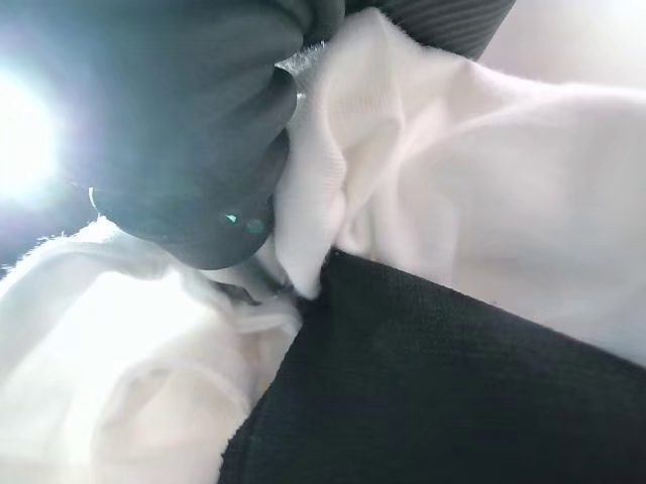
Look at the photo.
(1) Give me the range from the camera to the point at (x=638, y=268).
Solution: About 6.4 centimeters.
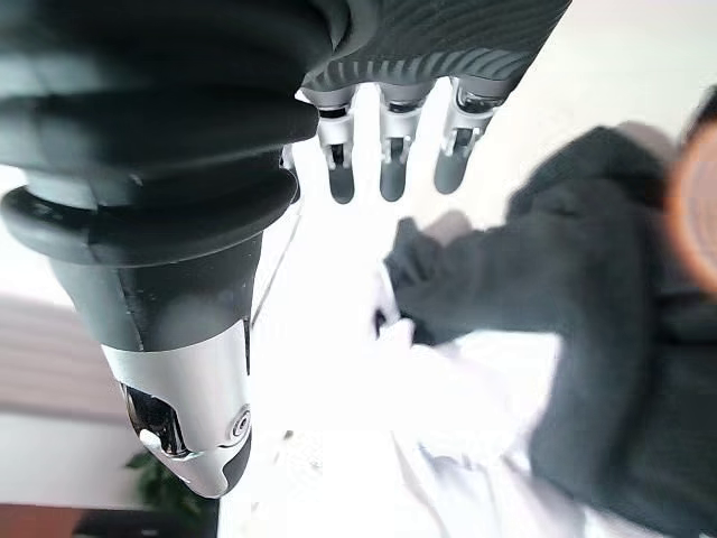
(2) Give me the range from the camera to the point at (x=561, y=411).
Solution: About 18.3 centimeters.
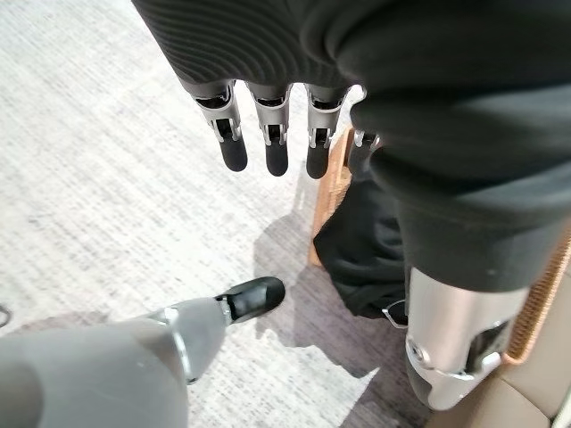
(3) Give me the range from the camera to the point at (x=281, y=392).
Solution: About 50.4 centimeters.
